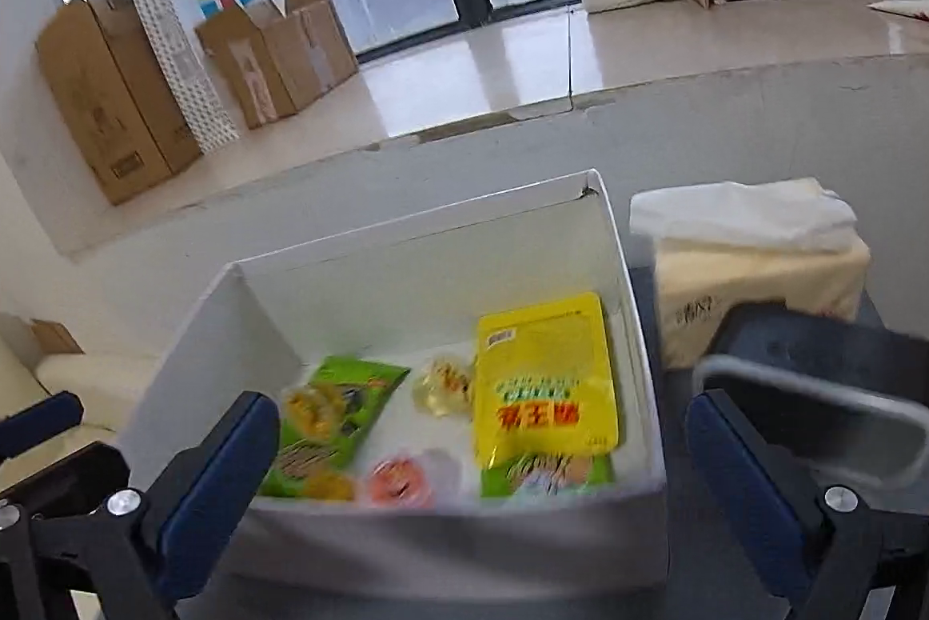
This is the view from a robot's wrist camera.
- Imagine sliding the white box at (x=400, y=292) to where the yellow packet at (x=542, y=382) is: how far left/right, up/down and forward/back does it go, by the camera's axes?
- 0.093 meters right / 0.048 meters down / 0.067 meters back
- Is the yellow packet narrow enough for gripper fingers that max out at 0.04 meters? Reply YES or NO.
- NO
